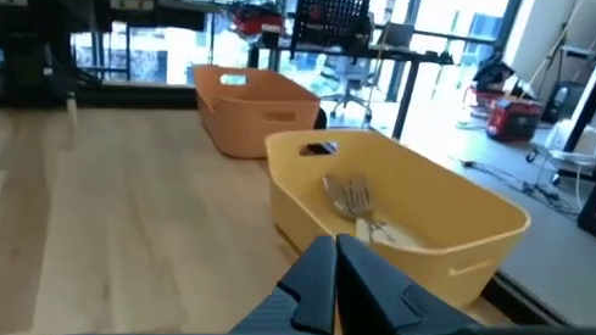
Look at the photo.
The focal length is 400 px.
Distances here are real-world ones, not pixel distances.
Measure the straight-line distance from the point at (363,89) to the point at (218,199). 379 cm
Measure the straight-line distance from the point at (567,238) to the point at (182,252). 270 cm
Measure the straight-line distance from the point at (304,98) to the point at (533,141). 441 cm
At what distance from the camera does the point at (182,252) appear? 32 cm
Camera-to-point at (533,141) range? 421 cm
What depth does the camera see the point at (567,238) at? 236 cm
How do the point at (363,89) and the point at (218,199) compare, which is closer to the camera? the point at (218,199)
